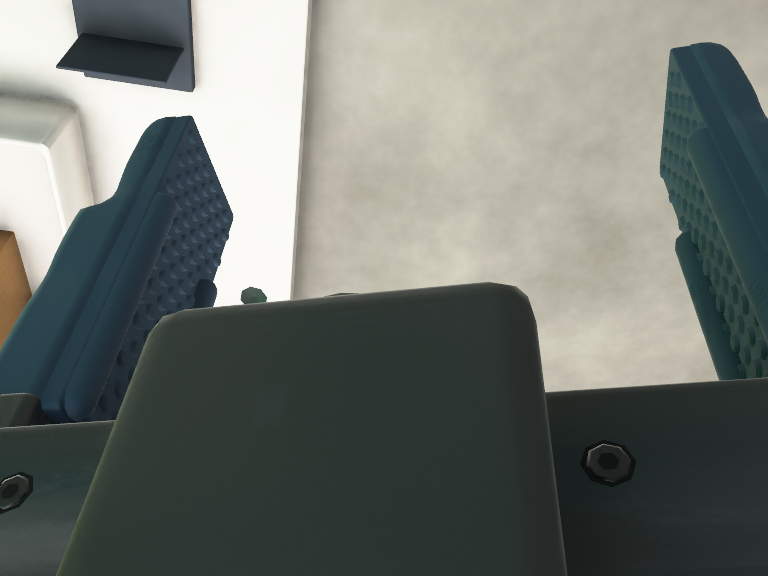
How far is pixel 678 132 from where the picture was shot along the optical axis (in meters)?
0.14

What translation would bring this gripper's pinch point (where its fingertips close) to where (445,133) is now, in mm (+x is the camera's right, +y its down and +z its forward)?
(53, -126, 594)

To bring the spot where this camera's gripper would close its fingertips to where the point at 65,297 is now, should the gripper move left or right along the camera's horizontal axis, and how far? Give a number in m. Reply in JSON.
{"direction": "left", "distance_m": 0.059}

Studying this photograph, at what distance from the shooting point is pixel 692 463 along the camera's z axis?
66 mm

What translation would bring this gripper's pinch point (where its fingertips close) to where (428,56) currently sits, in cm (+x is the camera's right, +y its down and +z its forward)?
(3.3, -18.7, 53.8)

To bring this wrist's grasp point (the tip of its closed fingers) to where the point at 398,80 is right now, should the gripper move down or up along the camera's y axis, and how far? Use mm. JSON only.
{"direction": "up", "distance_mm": 170}

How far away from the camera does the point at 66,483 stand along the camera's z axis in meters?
0.08

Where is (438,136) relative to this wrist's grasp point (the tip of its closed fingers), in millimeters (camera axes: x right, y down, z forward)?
(46, -124, 597)

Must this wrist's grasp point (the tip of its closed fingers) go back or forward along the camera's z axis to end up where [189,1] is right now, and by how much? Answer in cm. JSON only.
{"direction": "forward", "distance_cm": 47.1}

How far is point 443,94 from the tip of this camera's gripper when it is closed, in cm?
58.8

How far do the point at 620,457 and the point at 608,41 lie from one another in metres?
0.68

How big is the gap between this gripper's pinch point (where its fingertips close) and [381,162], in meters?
0.63

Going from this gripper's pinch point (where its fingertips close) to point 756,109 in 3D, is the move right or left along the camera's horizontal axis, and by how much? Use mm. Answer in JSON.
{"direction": "right", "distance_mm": 51}

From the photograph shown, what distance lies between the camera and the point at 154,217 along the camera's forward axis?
0.424ft

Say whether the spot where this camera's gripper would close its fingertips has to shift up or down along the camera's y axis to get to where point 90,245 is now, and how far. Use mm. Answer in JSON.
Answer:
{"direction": "down", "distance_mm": 24}

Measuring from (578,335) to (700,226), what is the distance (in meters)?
0.84

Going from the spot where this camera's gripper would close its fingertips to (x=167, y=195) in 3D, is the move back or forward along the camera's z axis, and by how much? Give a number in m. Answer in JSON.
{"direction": "back", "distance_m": 0.021}

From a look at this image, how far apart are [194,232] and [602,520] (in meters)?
0.11

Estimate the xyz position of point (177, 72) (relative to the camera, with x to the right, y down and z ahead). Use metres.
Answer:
(-0.187, -0.195, 0.668)

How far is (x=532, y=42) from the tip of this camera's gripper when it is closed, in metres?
0.57
